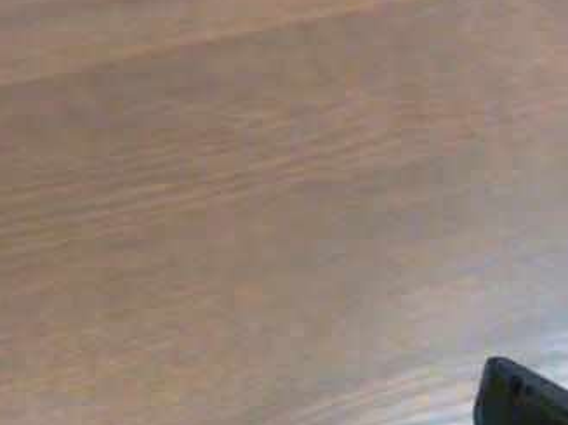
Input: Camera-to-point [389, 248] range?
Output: Approximately 36.4 cm.
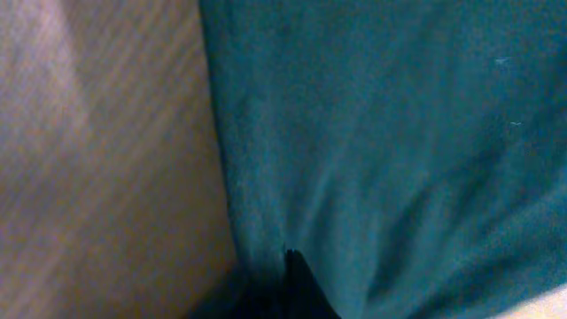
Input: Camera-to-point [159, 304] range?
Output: Approximately 15.1 cm.
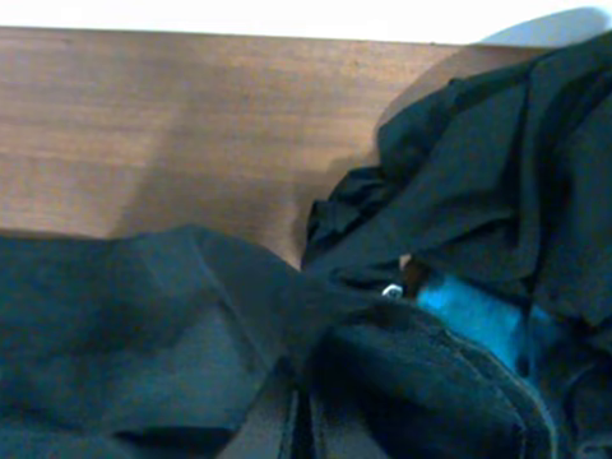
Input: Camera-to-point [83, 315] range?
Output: Approximately 38.8 cm.
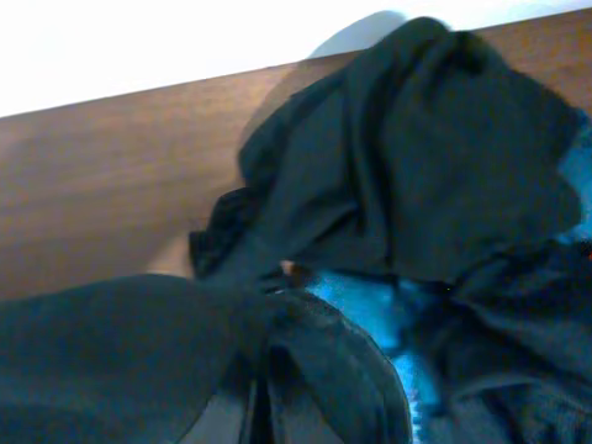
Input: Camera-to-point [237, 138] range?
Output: Approximately 39.9 cm.
